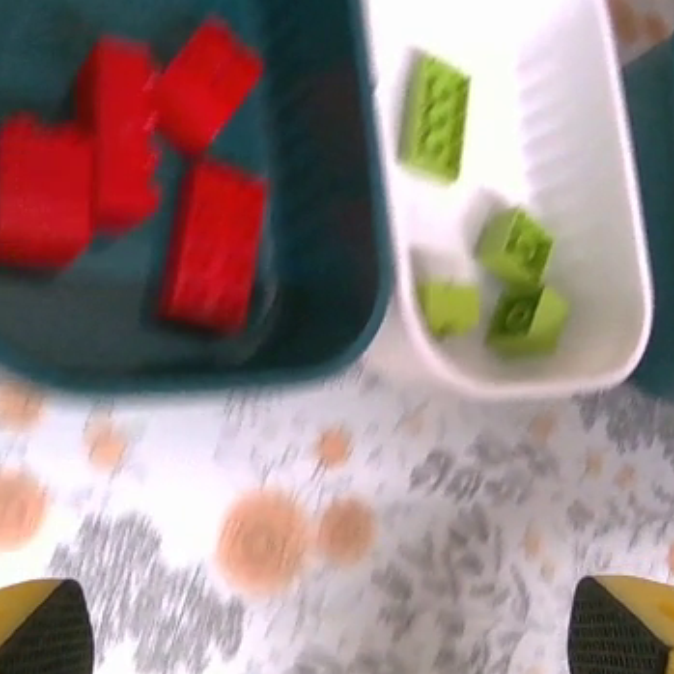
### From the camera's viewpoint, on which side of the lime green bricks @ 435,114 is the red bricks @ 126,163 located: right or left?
left

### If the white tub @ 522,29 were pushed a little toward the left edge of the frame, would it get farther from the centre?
no

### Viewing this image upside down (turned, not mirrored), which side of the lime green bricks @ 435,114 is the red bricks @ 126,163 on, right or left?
right

